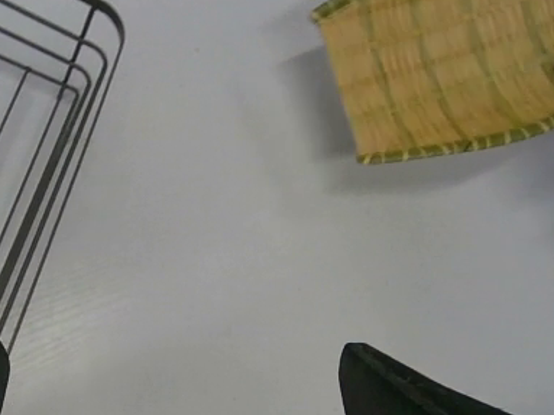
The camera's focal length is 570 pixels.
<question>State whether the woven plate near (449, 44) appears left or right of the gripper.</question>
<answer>Right</answer>
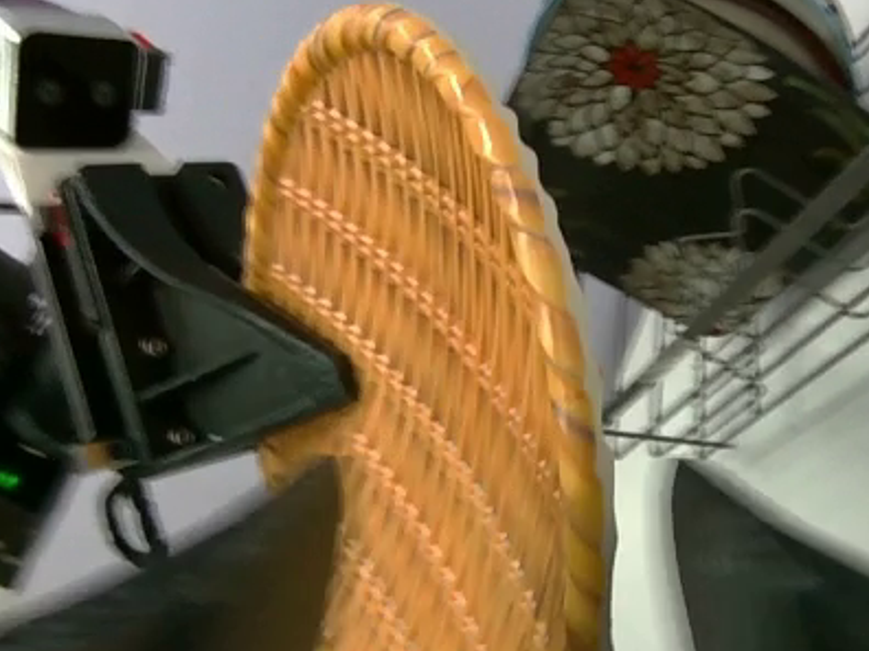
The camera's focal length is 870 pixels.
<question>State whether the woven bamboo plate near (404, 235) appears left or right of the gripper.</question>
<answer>Left</answer>
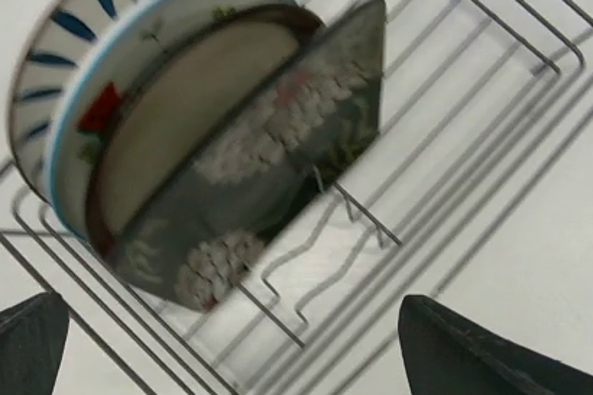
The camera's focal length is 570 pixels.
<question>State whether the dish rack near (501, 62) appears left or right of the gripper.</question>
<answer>Right</answer>
